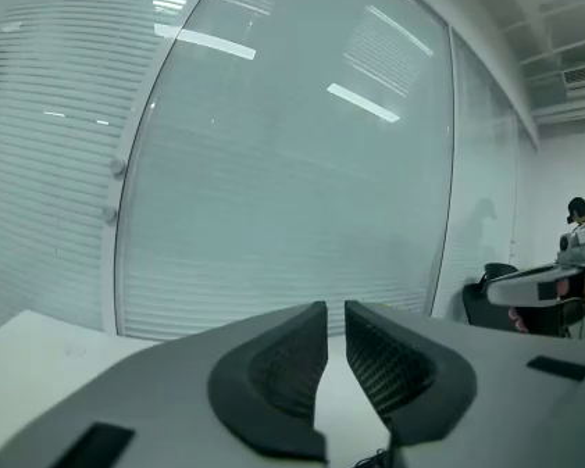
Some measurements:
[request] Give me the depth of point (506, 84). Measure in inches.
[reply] Looks like 34.3 inches.
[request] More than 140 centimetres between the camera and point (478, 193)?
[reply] no
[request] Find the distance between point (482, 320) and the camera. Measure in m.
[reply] It's roughly 0.858 metres from the lens.
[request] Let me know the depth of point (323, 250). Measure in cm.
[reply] It's 58.1 centimetres away.
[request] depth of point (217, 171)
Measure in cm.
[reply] Estimated at 46.6 centimetres.
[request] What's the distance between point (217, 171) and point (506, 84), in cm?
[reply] I'd say 217.4 centimetres.
